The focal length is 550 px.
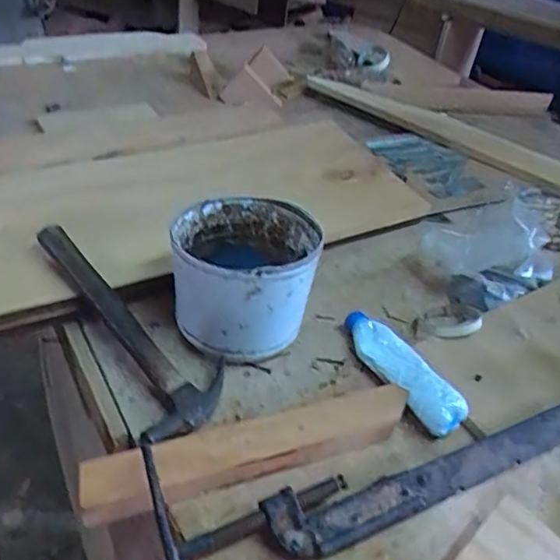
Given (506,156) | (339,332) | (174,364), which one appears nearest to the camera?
(174,364)

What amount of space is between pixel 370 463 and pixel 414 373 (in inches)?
4.60

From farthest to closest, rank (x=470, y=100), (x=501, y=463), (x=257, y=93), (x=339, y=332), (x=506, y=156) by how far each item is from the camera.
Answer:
(x=470, y=100) → (x=257, y=93) → (x=506, y=156) → (x=339, y=332) → (x=501, y=463)

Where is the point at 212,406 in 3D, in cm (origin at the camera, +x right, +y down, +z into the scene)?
(-7.6, 14.1, 60.6)

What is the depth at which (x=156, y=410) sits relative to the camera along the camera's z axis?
1.980ft

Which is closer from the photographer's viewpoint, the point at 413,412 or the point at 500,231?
the point at 413,412

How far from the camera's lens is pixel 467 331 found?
2.320ft

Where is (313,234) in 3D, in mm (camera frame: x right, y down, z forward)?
(41, -55, 667)

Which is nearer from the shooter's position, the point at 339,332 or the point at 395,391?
the point at 395,391

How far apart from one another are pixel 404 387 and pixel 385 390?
0.074 ft

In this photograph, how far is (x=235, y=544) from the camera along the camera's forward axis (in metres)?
0.50

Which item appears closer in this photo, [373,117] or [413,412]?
[413,412]

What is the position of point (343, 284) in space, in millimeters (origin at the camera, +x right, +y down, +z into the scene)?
(94, 7, 807)

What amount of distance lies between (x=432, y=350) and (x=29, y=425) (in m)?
1.18

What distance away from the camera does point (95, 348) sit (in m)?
0.67

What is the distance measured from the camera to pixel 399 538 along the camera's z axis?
1.735ft

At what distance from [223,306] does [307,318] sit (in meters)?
0.19

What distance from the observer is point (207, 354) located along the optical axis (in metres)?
0.67

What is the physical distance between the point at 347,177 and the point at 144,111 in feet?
1.59

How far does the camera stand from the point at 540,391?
661 millimetres

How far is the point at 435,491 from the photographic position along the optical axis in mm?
550

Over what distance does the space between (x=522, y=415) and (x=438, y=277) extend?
0.839ft

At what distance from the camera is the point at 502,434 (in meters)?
0.60
